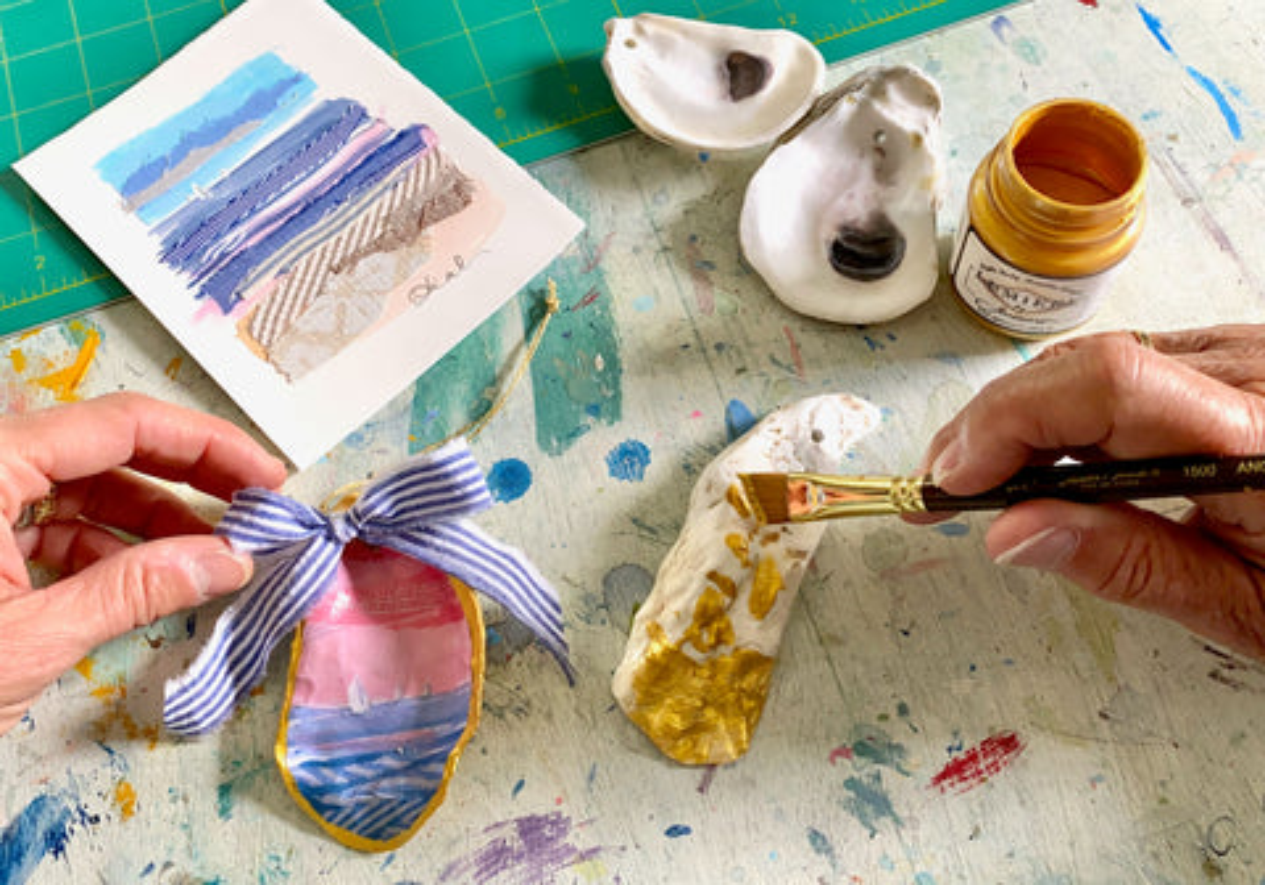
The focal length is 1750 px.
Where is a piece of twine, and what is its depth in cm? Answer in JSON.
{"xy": [478, 422], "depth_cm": 55.2}
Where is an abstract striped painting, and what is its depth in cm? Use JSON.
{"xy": [301, 212], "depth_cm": 58.2}
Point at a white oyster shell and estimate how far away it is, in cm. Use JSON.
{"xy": [852, 201], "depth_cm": 56.0}
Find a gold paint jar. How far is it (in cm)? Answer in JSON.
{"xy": [1050, 219], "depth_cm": 49.2}
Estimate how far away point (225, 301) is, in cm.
57.0
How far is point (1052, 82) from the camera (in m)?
0.595
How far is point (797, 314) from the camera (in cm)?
56.3
